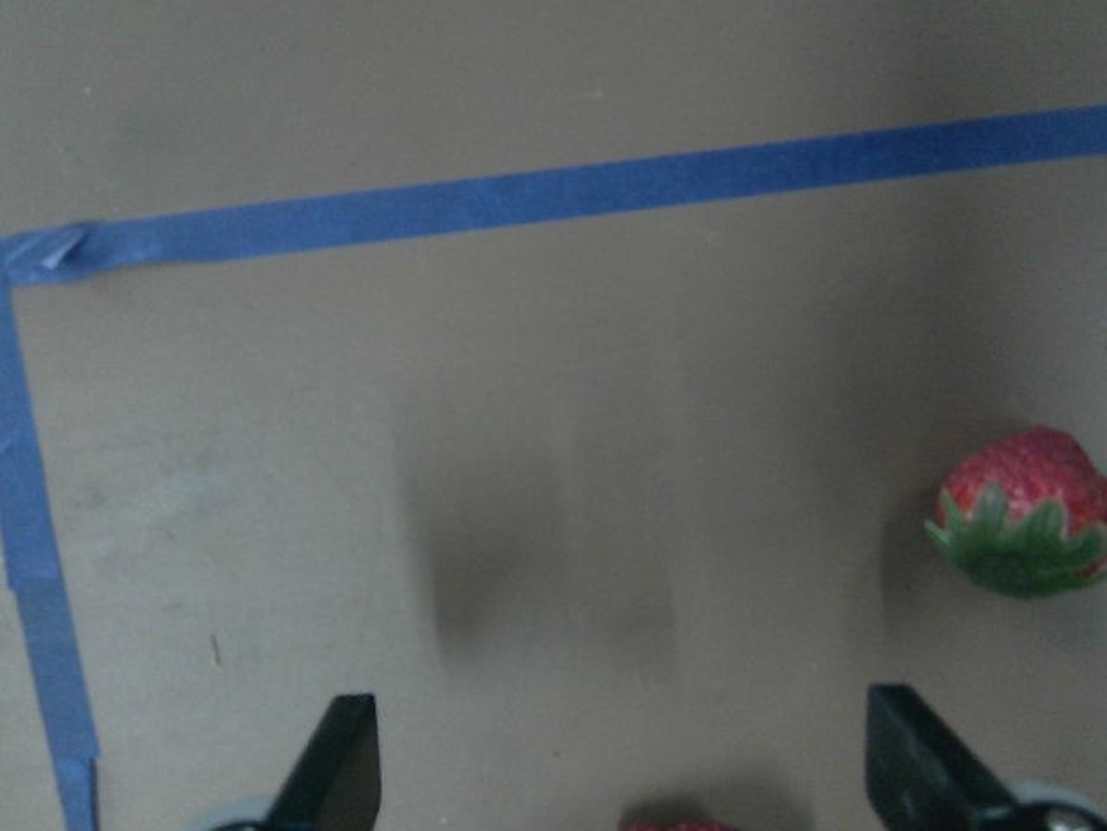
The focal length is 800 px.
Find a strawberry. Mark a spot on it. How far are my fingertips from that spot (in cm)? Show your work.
Where the fingertips would meet: at (617, 707), depth ≈ 16.0 cm
Strawberry: at (1021, 523), depth ≈ 14.8 cm
Forward = object depth − fingertip depth = 14.8 − 16.0 = -1.2 cm
Right of the fingertips ≈ 7.4 cm
Down from the fingertips ≈ -3.8 cm
Straight-line distance = √(forward² + right² + down²) = √((-1.2)² + 7.4² + (-3.8)²) = 8.4 cm
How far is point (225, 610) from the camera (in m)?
0.165
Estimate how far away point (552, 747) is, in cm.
17.4
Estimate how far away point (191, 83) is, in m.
0.152
